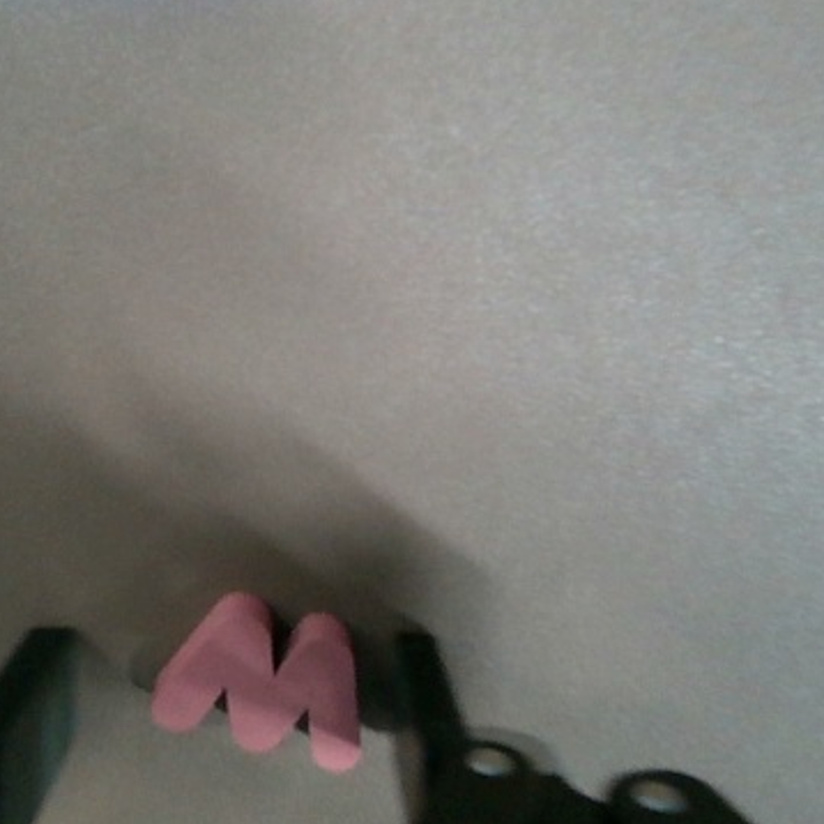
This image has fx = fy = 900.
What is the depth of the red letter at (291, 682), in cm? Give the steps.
True size ≈ 2.9 cm
Endpoints: (174, 653), (360, 700)
Apparent size = √((360 − 174)² + (700 − 653)²) = 192 px
Distance from the camera = focal length × true size / apparent size = 900 × 2.9 / 192 = 13.6 cm
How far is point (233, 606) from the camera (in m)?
0.141
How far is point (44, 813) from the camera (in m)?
0.156
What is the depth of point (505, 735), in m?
0.153
